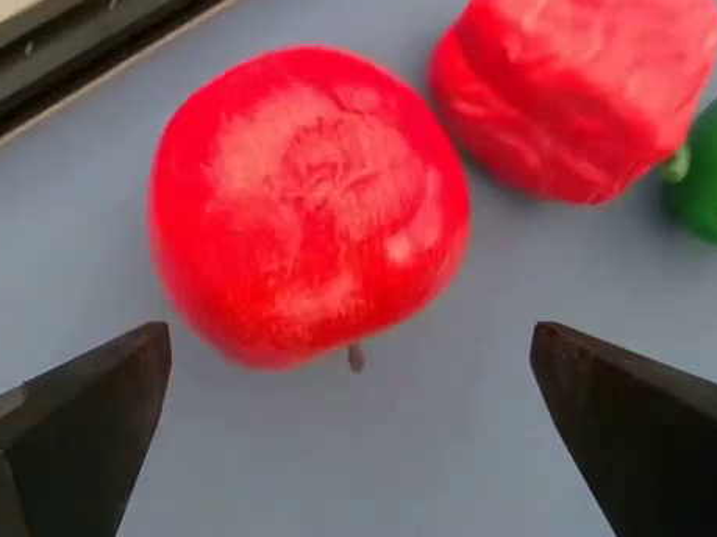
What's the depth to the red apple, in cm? 10.3
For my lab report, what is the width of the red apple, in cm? 7.3
